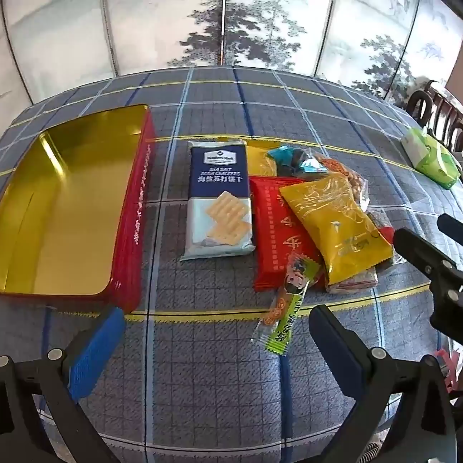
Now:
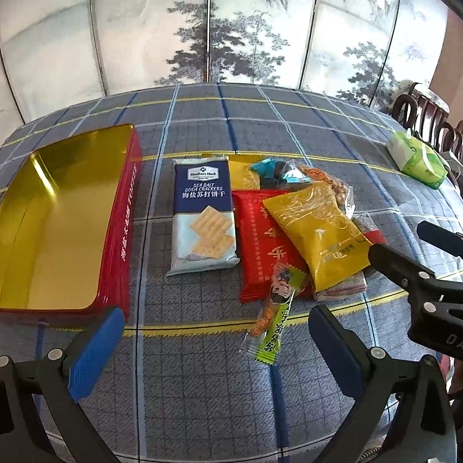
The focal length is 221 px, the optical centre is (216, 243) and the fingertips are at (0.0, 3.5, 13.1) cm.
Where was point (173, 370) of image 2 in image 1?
[184, 357]
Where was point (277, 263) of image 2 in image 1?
[292, 253]
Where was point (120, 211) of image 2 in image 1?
[134, 193]
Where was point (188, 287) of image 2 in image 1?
[202, 273]
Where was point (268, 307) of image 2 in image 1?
[281, 297]
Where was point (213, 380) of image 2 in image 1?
[223, 368]
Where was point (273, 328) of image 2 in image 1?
[285, 318]
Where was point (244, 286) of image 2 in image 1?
[259, 274]
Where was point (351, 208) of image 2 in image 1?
[366, 202]
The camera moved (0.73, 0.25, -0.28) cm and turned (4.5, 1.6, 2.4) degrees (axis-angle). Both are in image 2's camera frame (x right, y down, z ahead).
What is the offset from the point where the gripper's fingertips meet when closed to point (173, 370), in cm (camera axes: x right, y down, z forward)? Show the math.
Same point in image 1: (184, 357)
Lens distortion: too large to triangulate
Estimated depth ≈ 13.8 cm
Right of the camera ≈ -3.1 cm
Down from the camera ≈ 9.2 cm
Offset = (right, down, depth) - fingertips = (-3.1, 9.2, 13.8) - (0.0, 3.5, 13.1) = (-3.1, 5.7, 0.7) cm
Would closing now pinch that exact spot? no
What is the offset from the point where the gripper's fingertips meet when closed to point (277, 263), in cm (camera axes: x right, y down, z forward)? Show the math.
Same point in image 1: (292, 253)
Lens distortion: small
Without the rotation = (292, 253) rotated by (-4.5, -1.6, -2.4) degrees = (286, 267)
Disparity in x = 286 - 277 = 9 px, too small to triangulate
Estimated depth ≈ 16.3 cm
Right of the camera ≈ 4.6 cm
Down from the camera ≈ 1.6 cm
Offset = (right, down, depth) - fingertips = (4.6, 1.6, 16.3) - (0.0, 3.5, 13.1) = (4.6, -1.9, 3.2) cm
Would closing now pinch that exact spot? no
